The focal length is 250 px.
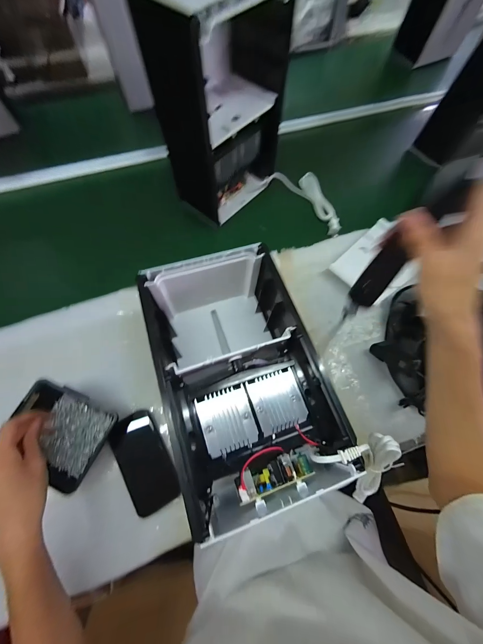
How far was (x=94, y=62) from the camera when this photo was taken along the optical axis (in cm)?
85.9

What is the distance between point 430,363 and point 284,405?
18.9 cm

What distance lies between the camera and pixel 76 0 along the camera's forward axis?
2.510 ft

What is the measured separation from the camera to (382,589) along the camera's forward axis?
28.7 cm

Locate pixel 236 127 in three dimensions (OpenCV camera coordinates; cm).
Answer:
(-0.9, -36.2, 46.2)

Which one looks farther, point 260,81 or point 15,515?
point 260,81

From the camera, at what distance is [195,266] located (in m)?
0.387

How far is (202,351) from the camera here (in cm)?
46.4

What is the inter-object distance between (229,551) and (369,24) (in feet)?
5.653

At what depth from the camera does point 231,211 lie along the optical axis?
63.0cm

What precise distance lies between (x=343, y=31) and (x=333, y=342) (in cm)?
129.8

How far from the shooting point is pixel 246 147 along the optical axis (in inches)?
21.37

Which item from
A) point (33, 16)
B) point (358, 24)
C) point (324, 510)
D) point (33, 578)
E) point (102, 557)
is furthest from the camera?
point (358, 24)

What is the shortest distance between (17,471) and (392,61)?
165.3 cm

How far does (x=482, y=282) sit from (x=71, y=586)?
0.975m

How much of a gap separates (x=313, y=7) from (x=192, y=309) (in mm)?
1210

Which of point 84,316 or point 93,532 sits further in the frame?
point 84,316

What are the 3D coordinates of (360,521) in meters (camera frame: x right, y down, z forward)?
(0.223, 0.375, 0.466)

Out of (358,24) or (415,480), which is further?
(358,24)

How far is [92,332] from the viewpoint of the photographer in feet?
1.597

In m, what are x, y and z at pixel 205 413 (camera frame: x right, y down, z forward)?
(-0.047, 0.122, 0.328)

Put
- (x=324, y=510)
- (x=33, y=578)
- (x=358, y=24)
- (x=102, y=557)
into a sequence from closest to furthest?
1. (x=33, y=578)
2. (x=102, y=557)
3. (x=324, y=510)
4. (x=358, y=24)

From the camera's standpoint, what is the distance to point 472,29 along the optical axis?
2.806 feet
